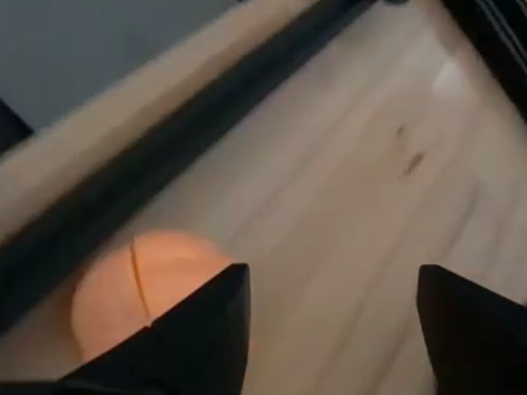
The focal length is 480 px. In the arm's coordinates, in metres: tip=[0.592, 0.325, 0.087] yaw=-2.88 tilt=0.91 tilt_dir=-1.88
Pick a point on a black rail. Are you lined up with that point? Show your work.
Black rail: at (134, 161)
Where the gripper would land if it went straight down: (187, 332)
Error right in the picture ≈ -0.031 m
Error up in the picture ≈ 0.053 m
Picture right, in the arm's axes = (cos(yaw), sin(yaw)) = (cos(-2.88), sin(-2.88)) = (-0.966, -0.259)
Picture up, in the arm's axes = (-sin(yaw), cos(yaw)) = (0.259, -0.966)
Move = error right × picture right + error up × picture up = -0.031 × (-0.966, -0.259) + 0.053 × (0.259, -0.966) = (0.044, -0.043) m
Target = tip + move = (0.592, 0.325) + (0.044, -0.043) = (0.636, 0.282) m
Distance to move = √(0.044² + (-0.043)²) = 0.062 m
Lined up (within 0.02 m)? 0.062 ≥ 0.02, so no
